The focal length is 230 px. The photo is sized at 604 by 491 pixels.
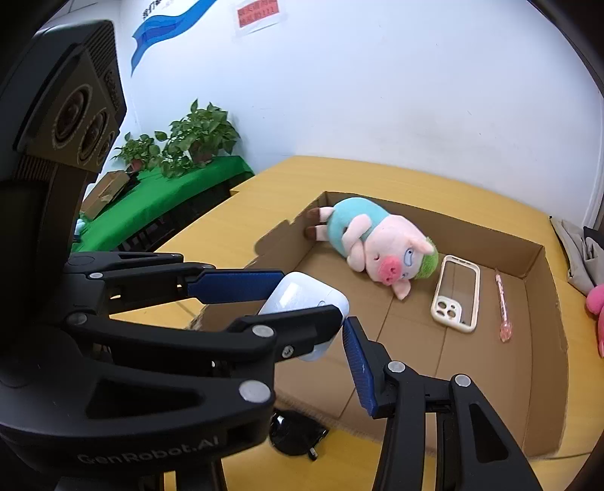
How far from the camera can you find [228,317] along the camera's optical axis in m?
0.29

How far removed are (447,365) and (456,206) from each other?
45.9 centimetres

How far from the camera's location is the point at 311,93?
737mm

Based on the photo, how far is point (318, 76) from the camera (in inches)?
26.40

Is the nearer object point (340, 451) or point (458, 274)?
point (340, 451)

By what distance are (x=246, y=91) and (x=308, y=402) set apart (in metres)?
1.18

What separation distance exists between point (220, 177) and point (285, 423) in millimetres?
1119

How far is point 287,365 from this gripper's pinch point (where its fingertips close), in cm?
15.4

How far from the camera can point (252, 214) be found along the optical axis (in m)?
0.57

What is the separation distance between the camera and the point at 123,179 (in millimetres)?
1000

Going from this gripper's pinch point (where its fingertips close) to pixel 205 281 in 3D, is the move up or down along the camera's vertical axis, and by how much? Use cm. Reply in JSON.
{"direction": "up", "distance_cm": 2.5}

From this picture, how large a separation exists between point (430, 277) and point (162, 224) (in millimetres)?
1162

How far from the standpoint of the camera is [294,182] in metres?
0.71

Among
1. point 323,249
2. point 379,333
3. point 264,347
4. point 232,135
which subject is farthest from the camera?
point 232,135

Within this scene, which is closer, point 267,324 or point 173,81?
point 267,324

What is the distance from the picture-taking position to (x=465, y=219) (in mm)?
451

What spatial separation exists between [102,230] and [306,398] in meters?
1.03

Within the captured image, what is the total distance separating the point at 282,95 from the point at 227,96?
0.35 metres

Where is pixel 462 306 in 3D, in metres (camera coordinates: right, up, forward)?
(0.240, -0.065, 0.272)

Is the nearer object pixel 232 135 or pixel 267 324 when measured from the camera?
pixel 267 324

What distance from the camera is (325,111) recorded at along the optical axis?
75.9cm

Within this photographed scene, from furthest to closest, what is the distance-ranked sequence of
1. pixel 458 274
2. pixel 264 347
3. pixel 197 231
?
pixel 197 231 → pixel 458 274 → pixel 264 347

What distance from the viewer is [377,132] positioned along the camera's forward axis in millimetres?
707

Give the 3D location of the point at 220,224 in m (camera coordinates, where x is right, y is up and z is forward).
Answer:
(-0.194, 0.092, 0.555)

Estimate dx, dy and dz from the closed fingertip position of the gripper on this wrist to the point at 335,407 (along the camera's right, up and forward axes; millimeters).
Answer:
(39, -119, 81)

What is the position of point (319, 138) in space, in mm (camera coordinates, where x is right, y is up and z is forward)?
(87, 500, 854)

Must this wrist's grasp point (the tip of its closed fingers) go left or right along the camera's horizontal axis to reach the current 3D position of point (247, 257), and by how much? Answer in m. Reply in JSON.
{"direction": "left", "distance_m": 0.098}
